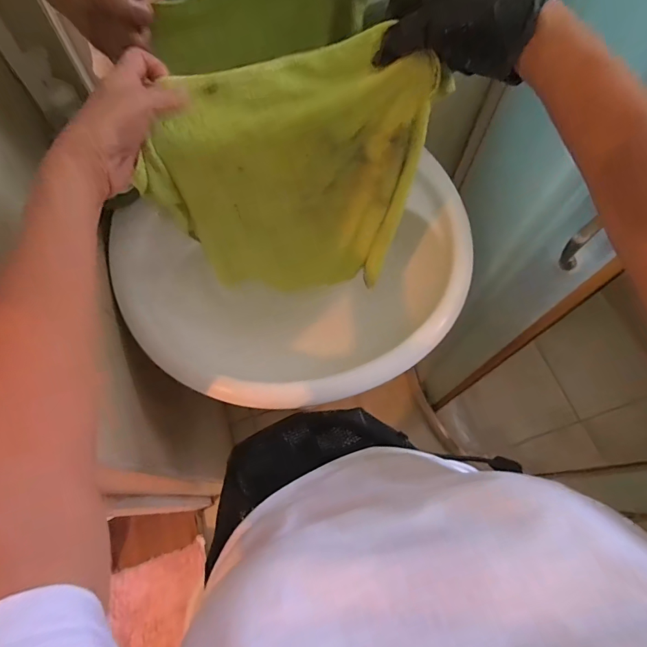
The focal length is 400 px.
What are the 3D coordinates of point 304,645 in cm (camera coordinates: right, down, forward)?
(-0.8, 13.3, 16.5)

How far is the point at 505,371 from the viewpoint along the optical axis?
57.54 inches

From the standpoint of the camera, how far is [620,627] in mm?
154

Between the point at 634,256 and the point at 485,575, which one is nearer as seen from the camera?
the point at 485,575

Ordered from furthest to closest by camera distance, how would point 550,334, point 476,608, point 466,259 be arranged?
point 550,334 → point 466,259 → point 476,608

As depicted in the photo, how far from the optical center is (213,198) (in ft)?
1.493

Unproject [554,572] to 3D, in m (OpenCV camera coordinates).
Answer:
(0.100, 0.108, 0.174)

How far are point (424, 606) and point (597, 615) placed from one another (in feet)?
0.221

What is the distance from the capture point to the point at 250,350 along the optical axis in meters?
0.641

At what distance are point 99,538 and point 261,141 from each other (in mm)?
343

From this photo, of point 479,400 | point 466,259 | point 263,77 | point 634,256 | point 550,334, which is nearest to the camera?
point 634,256

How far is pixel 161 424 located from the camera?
83.1cm

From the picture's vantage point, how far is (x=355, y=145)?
0.418 m

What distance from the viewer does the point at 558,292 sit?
61.4 centimetres

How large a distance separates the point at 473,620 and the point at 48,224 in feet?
1.032

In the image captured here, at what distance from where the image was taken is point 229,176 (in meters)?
0.416

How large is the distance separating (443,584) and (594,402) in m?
1.381

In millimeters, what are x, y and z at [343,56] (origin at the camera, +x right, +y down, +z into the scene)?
(17, -229, 344)

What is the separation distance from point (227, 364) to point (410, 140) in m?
0.400

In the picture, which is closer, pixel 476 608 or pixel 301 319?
pixel 476 608

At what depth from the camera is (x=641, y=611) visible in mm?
157

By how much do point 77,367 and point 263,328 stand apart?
1.366 ft

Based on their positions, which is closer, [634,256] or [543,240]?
[634,256]
